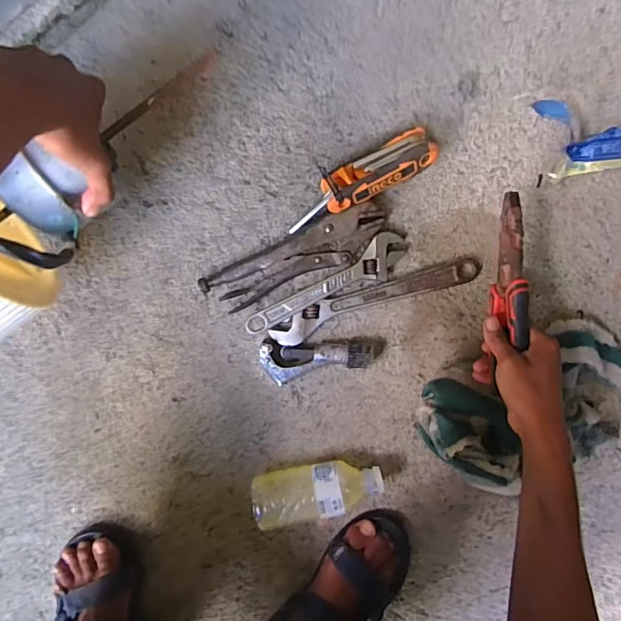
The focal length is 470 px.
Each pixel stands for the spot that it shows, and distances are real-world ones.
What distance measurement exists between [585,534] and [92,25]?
83.7 centimetres

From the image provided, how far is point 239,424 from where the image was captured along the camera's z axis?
573mm

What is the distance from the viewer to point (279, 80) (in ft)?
1.73

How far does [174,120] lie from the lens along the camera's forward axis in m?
0.54

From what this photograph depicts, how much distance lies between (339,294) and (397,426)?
0.588 feet

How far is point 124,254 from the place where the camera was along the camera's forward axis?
54.8 cm

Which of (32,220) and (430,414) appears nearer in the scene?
(32,220)

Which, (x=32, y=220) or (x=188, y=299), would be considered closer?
(x=32, y=220)

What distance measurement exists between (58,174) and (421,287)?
37.5 centimetres

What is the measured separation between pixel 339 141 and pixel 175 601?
0.59 meters

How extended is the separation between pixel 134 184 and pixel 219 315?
0.569 feet

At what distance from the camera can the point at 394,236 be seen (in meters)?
0.54

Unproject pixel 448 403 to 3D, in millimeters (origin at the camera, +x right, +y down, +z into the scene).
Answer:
(155, 105, 516)

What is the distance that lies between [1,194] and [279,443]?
1.248 feet

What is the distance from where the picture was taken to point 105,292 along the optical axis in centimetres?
55.0

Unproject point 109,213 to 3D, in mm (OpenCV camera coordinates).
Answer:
(-226, -107, 541)

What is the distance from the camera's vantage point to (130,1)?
0.52 m

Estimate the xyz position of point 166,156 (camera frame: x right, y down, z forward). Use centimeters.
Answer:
(-16.0, -17.1, 53.9)

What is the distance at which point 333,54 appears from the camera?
0.53m

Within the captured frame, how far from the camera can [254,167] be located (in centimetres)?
53.6

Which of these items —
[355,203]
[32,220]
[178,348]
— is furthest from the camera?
[178,348]

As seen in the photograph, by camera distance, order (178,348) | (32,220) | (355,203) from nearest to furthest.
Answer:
(32,220), (355,203), (178,348)
